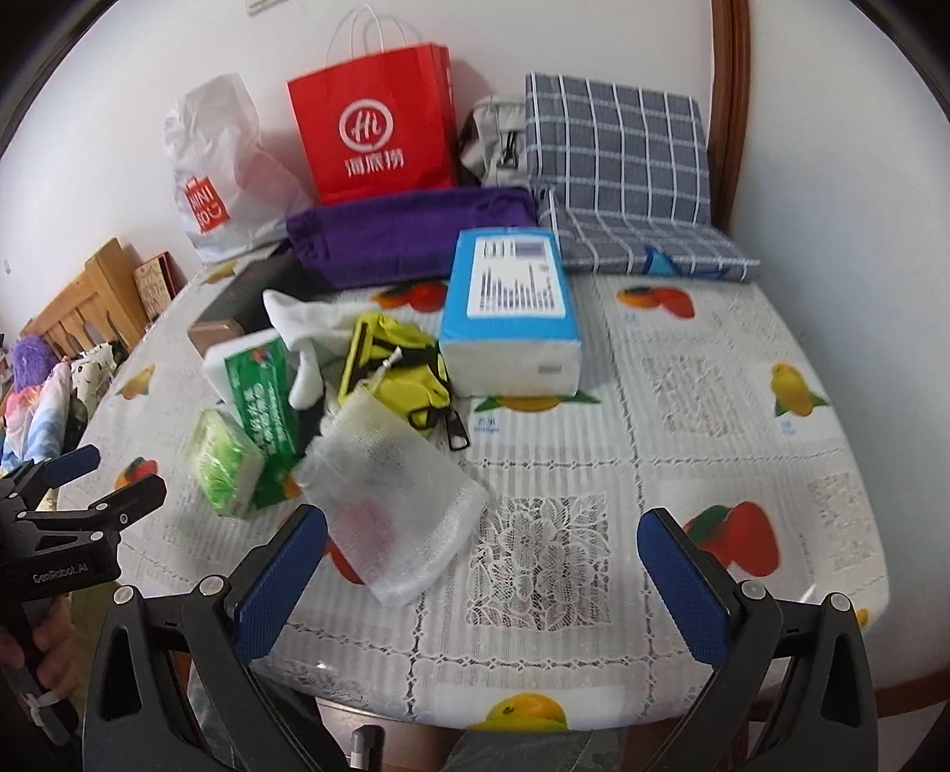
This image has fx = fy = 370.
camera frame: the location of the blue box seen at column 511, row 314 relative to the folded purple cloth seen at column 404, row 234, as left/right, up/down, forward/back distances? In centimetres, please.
12.3 centimeters right / 16.9 centimeters down / 21.5 centimeters back
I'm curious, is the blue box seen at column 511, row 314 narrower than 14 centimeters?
Yes
